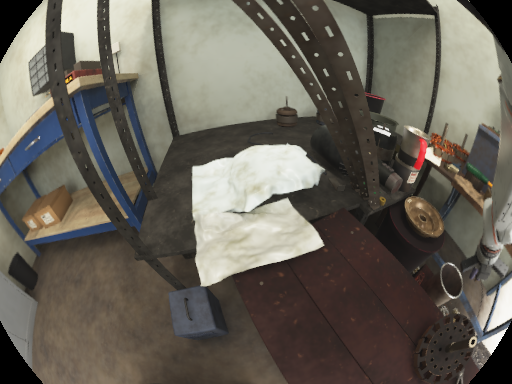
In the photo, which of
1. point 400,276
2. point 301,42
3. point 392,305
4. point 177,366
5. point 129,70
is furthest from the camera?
point 129,70

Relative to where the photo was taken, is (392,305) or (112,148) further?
(112,148)

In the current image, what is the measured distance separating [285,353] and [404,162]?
62.2 centimetres

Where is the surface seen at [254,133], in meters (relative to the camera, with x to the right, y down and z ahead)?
(-0.008, -0.329, 0.933)

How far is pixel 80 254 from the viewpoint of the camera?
2.376 ft

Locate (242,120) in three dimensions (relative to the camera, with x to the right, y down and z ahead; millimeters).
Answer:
(-94, -498, 1130)

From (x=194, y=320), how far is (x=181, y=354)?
0.27 m

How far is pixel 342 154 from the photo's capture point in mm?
400

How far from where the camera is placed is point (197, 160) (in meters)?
0.72

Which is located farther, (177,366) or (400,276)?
(177,366)

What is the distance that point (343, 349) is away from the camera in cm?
17.0

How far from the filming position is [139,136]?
2.931 feet

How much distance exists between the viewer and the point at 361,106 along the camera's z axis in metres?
0.19

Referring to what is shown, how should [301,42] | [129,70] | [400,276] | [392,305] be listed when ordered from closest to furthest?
[301,42] < [392,305] < [400,276] < [129,70]

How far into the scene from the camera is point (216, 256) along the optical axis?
0.34 metres

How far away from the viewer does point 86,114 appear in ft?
1.21

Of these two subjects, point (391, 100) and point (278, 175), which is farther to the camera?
point (391, 100)

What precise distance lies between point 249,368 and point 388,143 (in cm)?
98.8

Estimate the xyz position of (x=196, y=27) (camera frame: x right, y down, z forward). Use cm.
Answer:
(-35.7, -98.7, 65.4)

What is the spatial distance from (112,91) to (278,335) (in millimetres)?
656

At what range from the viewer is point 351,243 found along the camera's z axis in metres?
0.34

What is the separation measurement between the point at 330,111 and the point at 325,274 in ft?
1.07

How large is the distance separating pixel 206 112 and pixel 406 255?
1.27 metres
